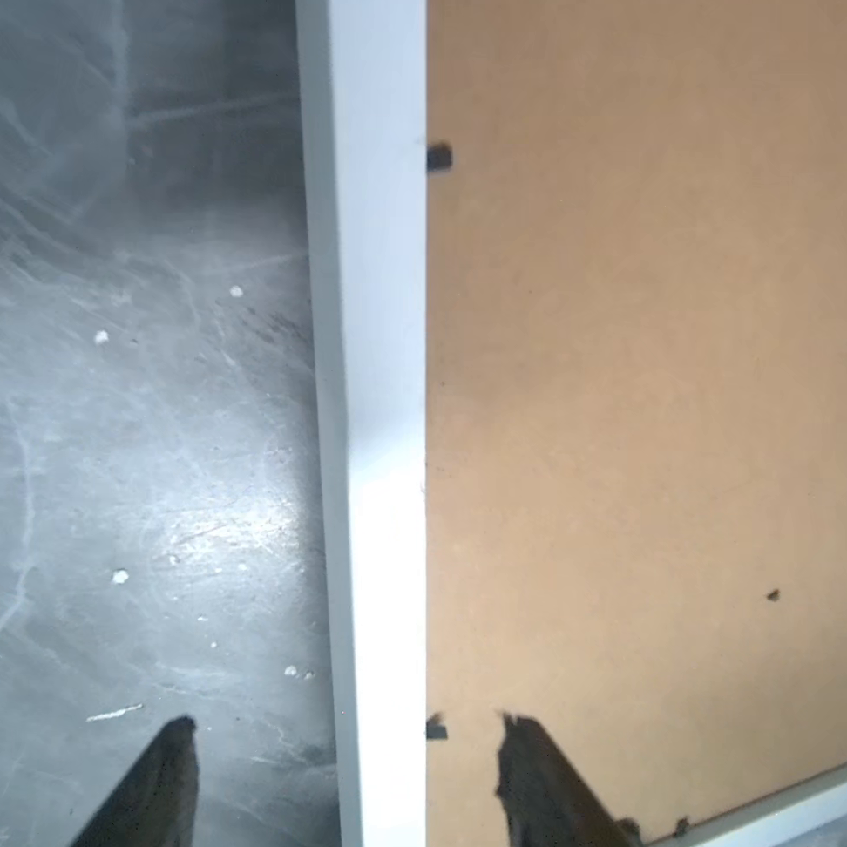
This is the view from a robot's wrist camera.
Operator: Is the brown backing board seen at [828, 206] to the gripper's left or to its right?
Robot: Right
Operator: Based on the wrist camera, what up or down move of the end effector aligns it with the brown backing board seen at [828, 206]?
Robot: 2.4 inches up
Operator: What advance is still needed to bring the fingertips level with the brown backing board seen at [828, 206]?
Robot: 5.7 inches
